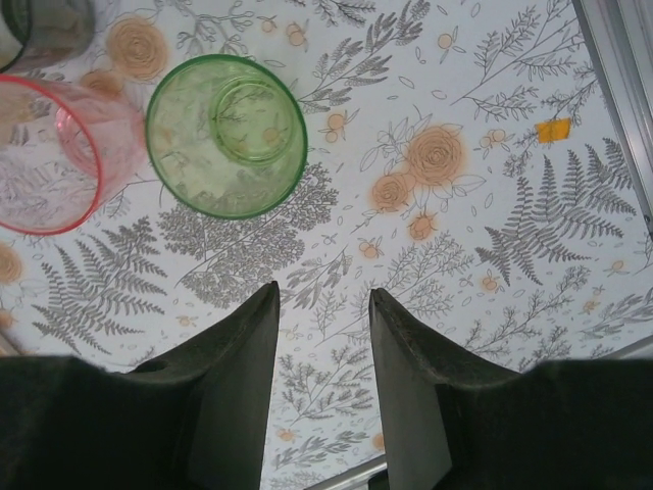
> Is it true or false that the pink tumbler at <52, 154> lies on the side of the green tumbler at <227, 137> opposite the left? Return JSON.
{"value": "false"}
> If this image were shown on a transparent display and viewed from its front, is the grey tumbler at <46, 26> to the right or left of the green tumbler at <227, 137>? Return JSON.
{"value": "left"}
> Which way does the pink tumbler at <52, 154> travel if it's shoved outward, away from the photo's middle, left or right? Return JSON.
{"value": "left"}
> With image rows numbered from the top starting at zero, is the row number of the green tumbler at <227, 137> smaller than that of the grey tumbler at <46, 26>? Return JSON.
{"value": "no"}
